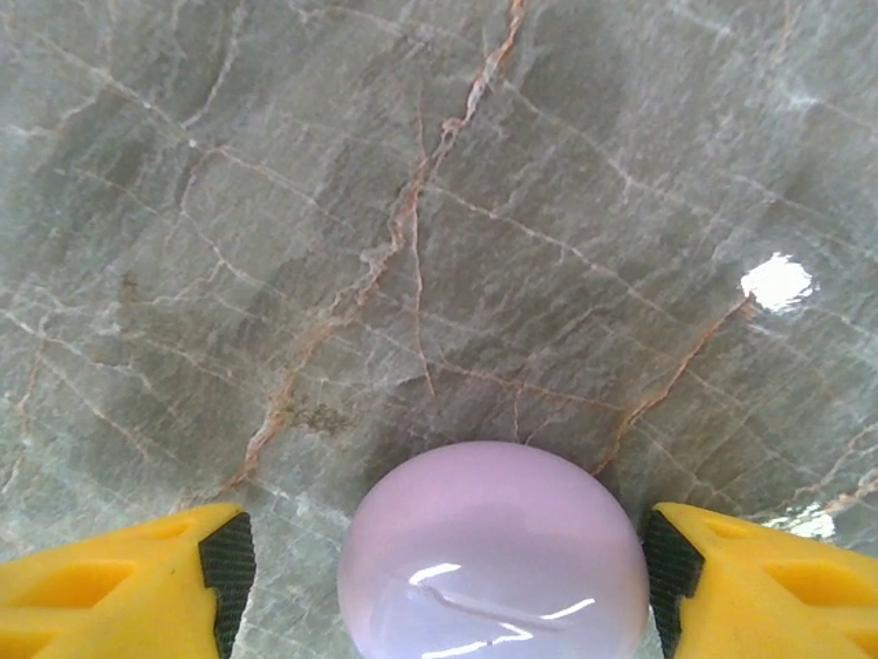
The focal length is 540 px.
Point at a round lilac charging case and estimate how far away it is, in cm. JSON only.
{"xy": [486, 549], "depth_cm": 7.9}
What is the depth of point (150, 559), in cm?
6.9
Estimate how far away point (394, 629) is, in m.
0.085
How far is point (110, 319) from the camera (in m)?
0.089
